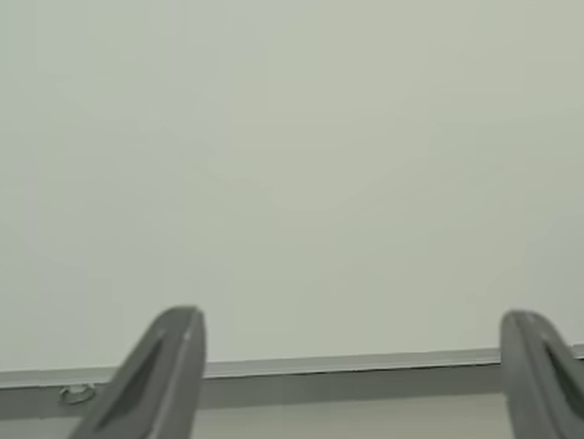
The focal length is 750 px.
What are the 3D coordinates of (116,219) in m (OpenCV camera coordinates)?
(-0.163, 0.001, 0.708)

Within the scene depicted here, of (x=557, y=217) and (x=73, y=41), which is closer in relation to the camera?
(x=73, y=41)

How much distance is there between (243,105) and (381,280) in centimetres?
22.7

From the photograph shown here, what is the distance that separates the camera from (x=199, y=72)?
0.655m

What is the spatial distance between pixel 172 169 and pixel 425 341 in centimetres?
32.7

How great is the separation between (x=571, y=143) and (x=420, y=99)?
15.7cm

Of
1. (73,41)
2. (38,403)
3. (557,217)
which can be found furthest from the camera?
(38,403)

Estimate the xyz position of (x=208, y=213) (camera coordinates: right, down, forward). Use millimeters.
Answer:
(-77, -5, 711)

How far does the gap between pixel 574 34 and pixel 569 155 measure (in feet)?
0.378

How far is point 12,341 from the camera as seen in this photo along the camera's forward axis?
2.486ft

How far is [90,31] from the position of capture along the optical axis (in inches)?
24.94

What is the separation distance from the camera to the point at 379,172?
0.706m

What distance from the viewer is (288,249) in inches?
28.94

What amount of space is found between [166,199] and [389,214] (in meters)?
0.213

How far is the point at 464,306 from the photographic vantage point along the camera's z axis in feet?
2.560

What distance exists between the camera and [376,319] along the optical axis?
2.555 feet

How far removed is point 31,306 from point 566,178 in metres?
0.541

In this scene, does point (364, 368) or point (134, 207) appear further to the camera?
point (364, 368)

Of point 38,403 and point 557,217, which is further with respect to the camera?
point 38,403

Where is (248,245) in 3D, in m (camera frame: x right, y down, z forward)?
(-0.041, 0.026, 0.729)

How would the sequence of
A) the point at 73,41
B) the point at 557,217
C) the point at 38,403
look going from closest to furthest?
the point at 73,41 < the point at 557,217 < the point at 38,403

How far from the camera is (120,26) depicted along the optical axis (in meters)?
0.634

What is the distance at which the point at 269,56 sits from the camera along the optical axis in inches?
25.73
